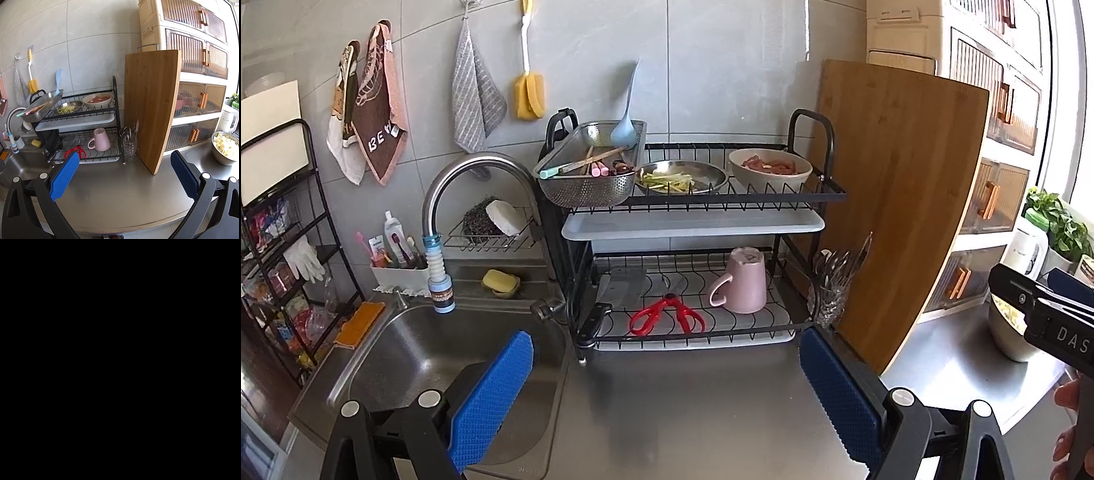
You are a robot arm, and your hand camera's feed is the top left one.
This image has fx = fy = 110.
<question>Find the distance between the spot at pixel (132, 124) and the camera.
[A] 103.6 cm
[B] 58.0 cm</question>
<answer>B</answer>
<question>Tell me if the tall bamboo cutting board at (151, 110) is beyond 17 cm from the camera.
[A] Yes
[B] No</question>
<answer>A</answer>
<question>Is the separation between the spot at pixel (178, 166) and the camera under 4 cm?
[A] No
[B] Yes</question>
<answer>A</answer>
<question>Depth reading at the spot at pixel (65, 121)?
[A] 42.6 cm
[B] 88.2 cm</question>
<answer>A</answer>
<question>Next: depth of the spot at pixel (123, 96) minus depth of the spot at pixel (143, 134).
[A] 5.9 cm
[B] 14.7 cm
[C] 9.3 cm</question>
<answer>B</answer>
